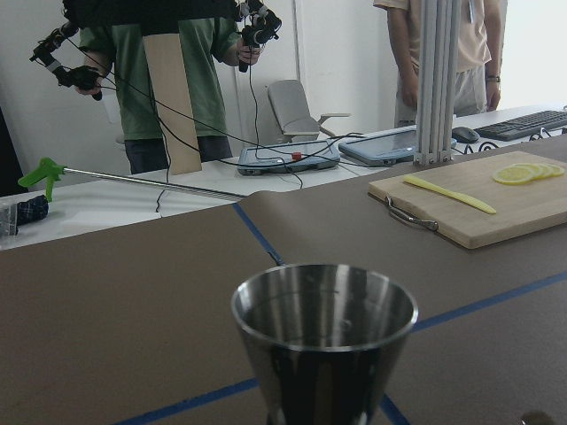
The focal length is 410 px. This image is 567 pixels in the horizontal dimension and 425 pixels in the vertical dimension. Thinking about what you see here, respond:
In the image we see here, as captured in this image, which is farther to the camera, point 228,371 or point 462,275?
point 462,275

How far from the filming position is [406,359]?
337 mm

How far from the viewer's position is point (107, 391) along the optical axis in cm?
33.3

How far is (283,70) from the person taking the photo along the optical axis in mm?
2598

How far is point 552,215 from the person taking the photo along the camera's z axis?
51.8 centimetres

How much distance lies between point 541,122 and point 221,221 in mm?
1279

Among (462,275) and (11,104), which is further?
(11,104)

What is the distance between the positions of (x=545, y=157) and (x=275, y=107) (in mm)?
1700

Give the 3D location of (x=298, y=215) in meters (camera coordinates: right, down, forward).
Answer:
(0.022, 0.001, 0.628)

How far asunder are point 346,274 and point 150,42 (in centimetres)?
108.2

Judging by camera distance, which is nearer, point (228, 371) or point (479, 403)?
point (479, 403)

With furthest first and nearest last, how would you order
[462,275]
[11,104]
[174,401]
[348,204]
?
[11,104]
[348,204]
[462,275]
[174,401]

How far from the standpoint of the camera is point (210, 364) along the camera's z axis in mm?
352

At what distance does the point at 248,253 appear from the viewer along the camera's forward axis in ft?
1.73

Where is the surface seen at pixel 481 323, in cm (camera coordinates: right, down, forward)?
(17.7, 9.8, 36.9)

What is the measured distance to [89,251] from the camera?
1.894 feet

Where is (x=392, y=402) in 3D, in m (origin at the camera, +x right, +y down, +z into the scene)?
(0.079, 0.137, 0.300)

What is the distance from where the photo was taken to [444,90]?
0.74 metres

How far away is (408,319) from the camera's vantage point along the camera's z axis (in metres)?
0.20

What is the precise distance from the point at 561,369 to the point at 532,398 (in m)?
0.04

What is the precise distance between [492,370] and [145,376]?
0.915ft

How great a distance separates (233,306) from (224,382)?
160 millimetres

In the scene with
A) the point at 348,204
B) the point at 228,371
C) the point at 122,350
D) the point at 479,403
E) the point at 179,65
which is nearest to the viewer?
the point at 479,403
